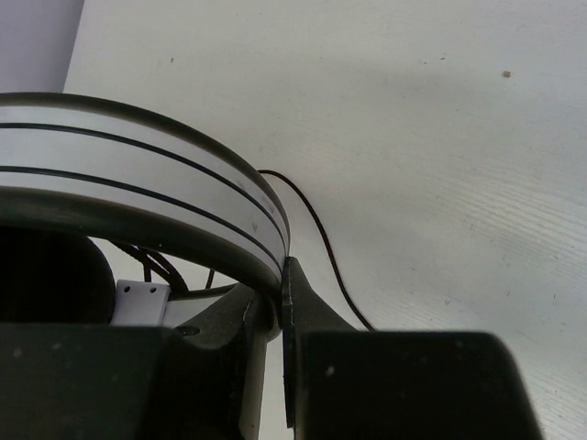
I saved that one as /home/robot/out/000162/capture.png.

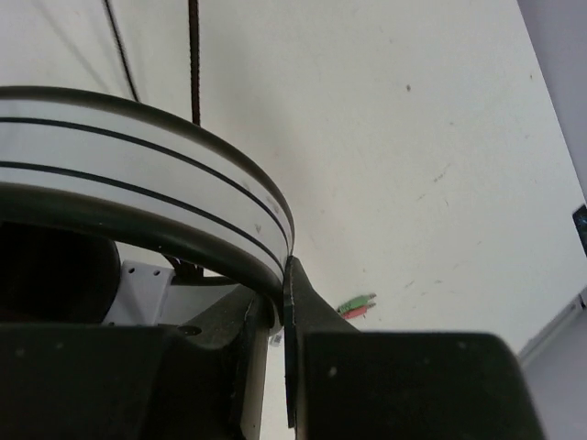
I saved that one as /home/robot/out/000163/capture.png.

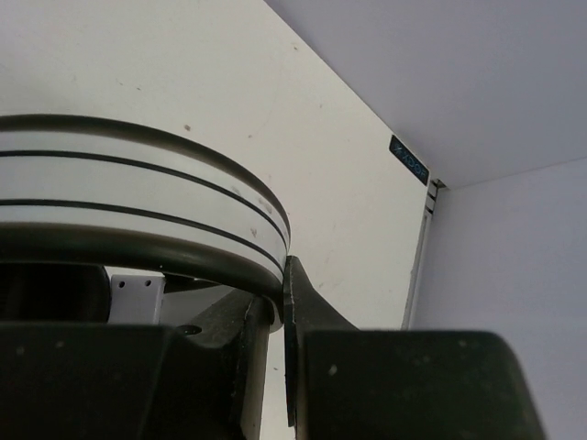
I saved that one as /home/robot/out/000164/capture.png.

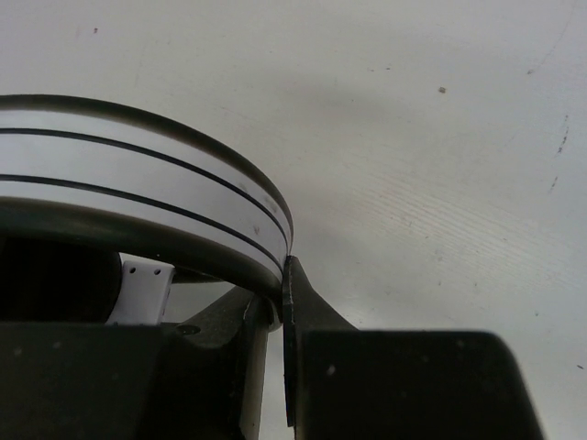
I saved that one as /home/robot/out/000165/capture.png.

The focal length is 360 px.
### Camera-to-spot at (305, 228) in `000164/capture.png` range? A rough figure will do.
Roughly 0.44 metres

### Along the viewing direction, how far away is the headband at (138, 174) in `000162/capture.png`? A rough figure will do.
Roughly 0.08 metres

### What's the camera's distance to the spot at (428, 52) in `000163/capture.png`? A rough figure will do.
Roughly 0.42 metres

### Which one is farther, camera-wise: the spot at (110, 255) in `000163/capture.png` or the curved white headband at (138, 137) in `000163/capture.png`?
The spot at (110, 255) in `000163/capture.png`

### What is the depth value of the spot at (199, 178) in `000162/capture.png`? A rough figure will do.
Roughly 0.09 metres

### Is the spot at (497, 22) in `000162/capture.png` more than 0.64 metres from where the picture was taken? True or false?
False

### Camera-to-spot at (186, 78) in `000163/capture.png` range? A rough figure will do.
Roughly 0.33 metres

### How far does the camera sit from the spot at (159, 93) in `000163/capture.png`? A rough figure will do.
Roughly 0.32 metres

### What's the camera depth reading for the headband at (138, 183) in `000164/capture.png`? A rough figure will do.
Roughly 0.08 metres

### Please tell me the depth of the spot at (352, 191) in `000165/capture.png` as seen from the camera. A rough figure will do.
Roughly 0.35 metres

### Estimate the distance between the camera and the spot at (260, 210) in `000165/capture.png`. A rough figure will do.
Roughly 0.11 metres

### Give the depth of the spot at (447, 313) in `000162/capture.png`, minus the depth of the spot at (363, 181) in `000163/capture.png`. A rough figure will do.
-0.08 metres

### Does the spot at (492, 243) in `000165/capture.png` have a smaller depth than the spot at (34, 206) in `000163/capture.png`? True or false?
False

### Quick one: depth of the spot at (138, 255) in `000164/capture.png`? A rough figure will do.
Roughly 0.08 metres

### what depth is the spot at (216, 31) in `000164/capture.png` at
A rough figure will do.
Roughly 0.40 metres

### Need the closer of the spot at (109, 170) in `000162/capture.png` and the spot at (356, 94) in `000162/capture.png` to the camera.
The spot at (109, 170) in `000162/capture.png`

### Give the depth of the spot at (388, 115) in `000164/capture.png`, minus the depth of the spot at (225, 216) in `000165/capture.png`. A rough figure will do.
0.47 metres

